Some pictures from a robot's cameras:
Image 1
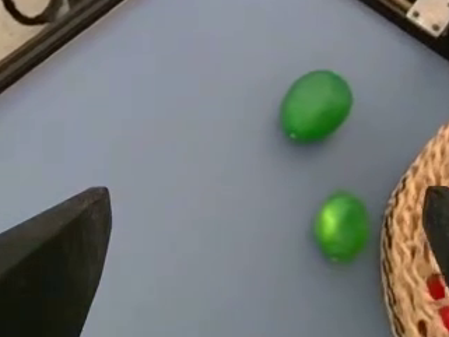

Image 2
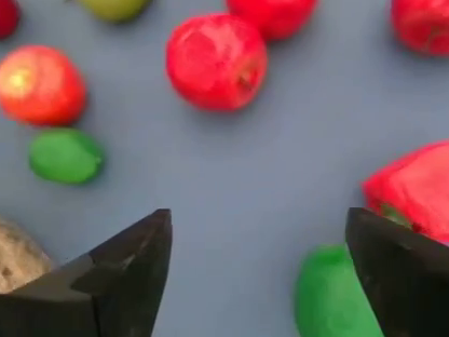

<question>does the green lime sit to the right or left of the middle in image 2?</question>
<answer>Left</answer>
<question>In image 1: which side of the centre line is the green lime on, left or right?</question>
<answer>Right</answer>
